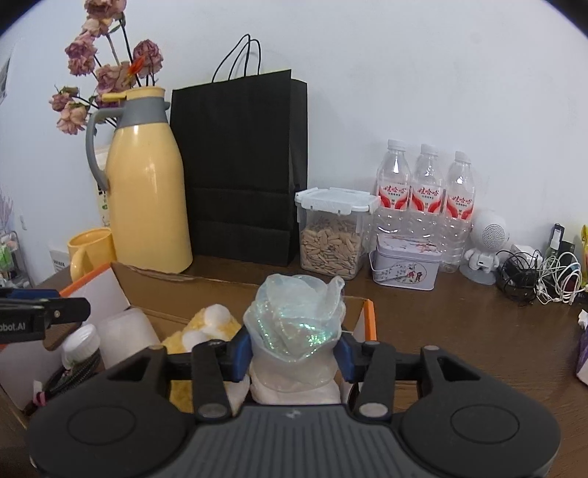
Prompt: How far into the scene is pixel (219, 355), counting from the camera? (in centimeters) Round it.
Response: Looks like 9 cm.

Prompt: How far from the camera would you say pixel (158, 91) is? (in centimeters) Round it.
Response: 32 cm, roughly.

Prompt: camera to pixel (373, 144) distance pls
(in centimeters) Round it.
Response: Estimated at 46 cm.

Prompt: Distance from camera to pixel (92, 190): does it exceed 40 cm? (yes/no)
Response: yes

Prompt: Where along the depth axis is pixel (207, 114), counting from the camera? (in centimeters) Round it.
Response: 42 cm from the camera.

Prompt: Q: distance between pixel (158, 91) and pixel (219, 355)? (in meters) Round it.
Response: Estimated: 0.43 m.

